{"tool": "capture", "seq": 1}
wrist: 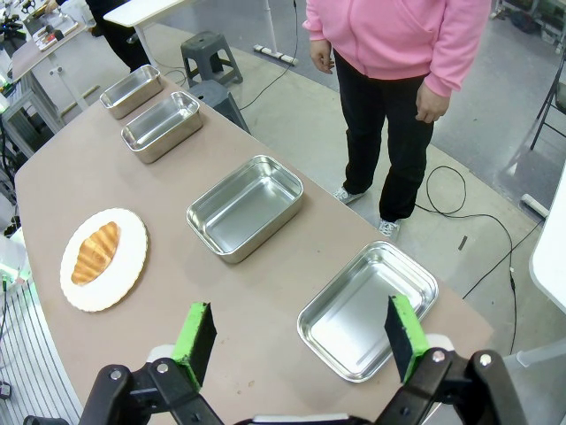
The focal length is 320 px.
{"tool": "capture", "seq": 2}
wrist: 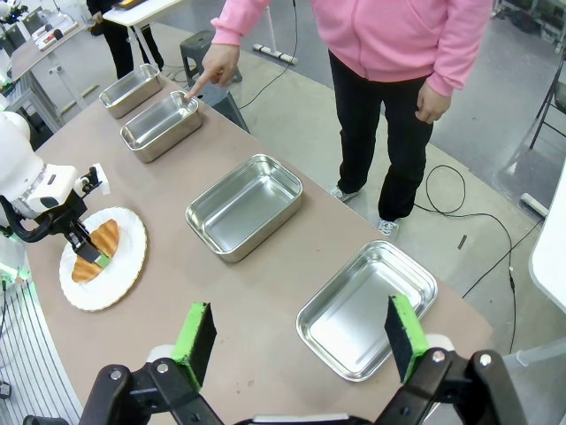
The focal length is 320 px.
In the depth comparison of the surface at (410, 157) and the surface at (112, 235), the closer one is the surface at (112, 235).
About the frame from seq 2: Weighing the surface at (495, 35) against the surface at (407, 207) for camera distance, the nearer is the surface at (407, 207).
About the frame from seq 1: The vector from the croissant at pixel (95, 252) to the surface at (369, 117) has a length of ninety-eight centimetres.
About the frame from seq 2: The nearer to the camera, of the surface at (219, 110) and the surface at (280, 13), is the surface at (219, 110).
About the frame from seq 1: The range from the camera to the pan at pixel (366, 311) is forty-five centimetres.
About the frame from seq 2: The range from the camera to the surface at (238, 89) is two hundred twenty-four centimetres.
